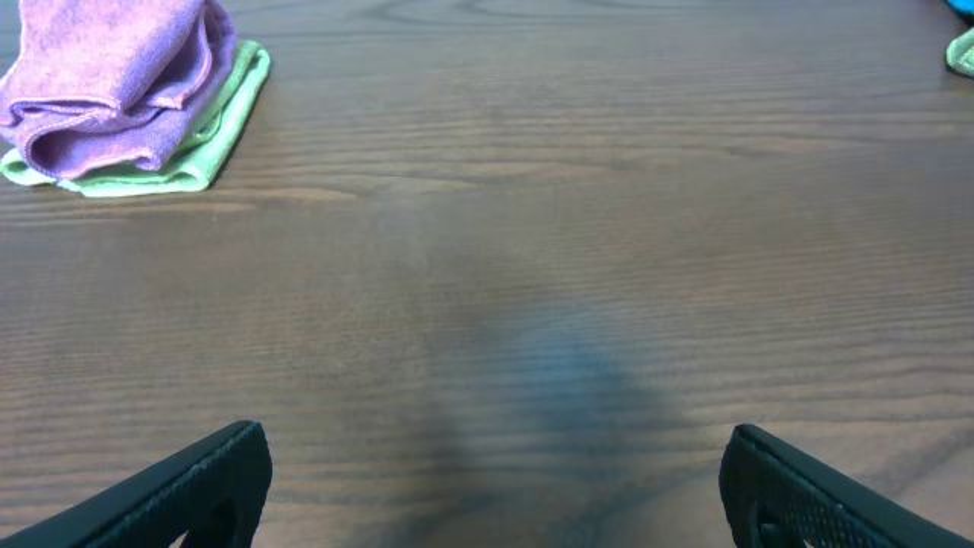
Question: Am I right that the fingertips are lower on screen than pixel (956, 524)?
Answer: No.

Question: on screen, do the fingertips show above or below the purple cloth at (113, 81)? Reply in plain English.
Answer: In the shot, the fingertips are below the purple cloth at (113, 81).

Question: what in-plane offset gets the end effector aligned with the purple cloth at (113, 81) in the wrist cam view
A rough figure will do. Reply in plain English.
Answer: The planar move that aligns the end effector with the purple cloth is 0.20m to the left and 0.05m up.

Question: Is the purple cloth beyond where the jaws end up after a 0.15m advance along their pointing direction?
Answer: yes

